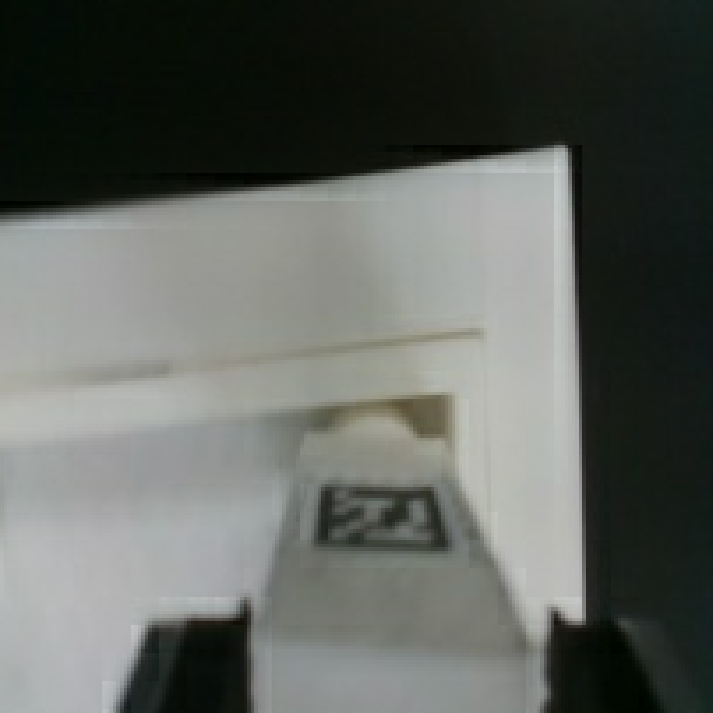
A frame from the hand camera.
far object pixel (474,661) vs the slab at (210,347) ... slab at (210,347)
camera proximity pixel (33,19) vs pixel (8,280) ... pixel (8,280)
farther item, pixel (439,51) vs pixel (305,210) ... pixel (439,51)
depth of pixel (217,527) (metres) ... 0.149
